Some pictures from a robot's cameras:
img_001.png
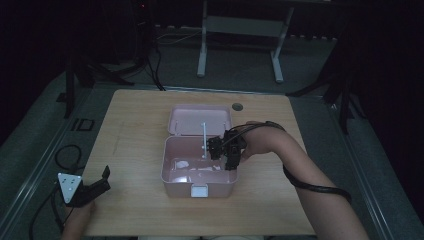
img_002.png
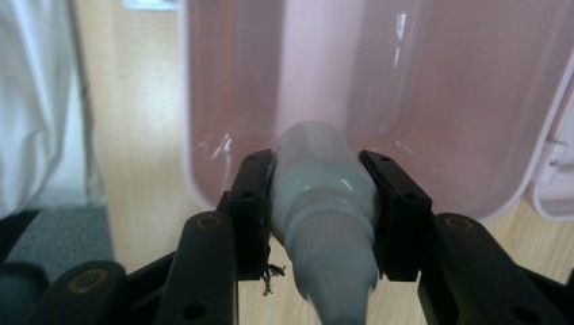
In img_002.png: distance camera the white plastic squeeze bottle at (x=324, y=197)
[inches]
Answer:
2.9 in
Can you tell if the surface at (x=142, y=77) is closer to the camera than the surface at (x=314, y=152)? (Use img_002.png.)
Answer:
no
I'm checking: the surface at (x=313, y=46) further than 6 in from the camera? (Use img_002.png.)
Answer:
yes
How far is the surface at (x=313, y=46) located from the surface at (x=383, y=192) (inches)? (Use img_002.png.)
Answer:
7.1 in
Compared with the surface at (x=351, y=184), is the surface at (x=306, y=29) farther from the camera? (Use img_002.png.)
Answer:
yes
